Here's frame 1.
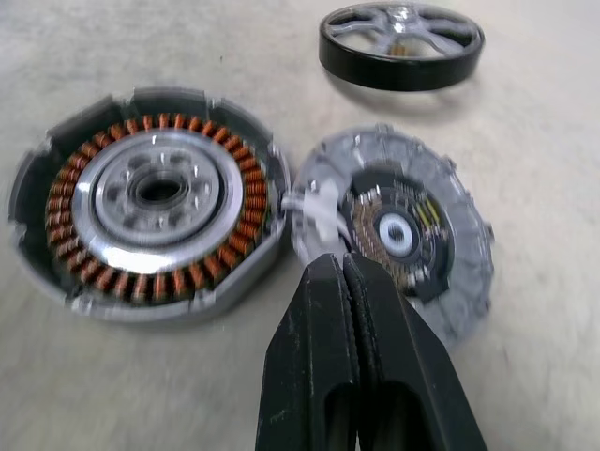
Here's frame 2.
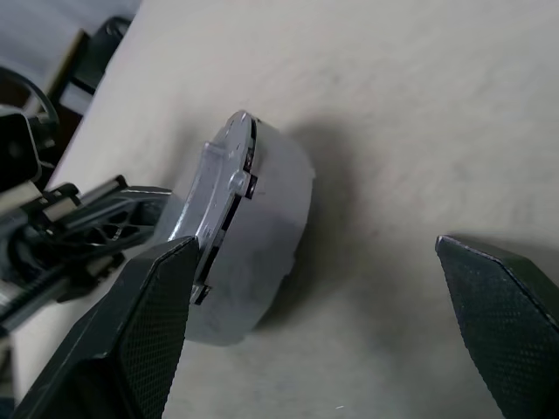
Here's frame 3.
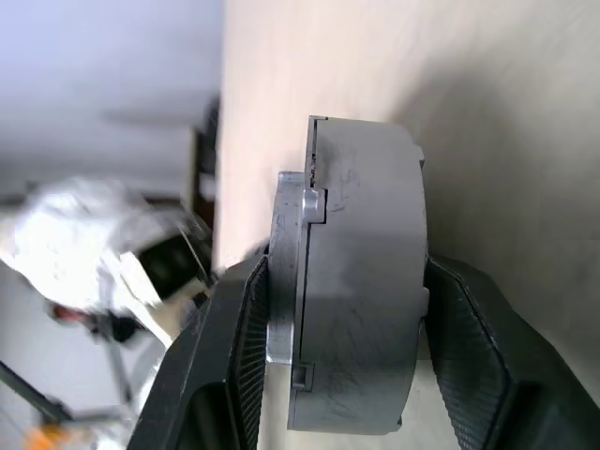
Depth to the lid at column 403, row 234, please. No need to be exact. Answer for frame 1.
Around 14 cm
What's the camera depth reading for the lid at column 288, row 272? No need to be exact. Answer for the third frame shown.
Around 9 cm
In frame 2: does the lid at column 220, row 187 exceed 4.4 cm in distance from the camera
Yes
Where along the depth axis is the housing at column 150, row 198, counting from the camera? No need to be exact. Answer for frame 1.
Around 13 cm
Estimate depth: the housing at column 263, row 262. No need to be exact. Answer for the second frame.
Around 11 cm
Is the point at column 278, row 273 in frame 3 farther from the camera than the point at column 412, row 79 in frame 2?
No
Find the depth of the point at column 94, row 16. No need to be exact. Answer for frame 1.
Around 20 cm
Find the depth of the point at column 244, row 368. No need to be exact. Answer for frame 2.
Around 13 cm
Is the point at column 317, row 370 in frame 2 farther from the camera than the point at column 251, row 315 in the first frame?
No
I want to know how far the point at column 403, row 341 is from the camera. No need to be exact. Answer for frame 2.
Around 9 cm
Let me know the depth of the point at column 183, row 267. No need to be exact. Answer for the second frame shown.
Around 9 cm
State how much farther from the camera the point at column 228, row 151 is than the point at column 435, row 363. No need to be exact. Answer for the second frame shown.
Around 3 cm
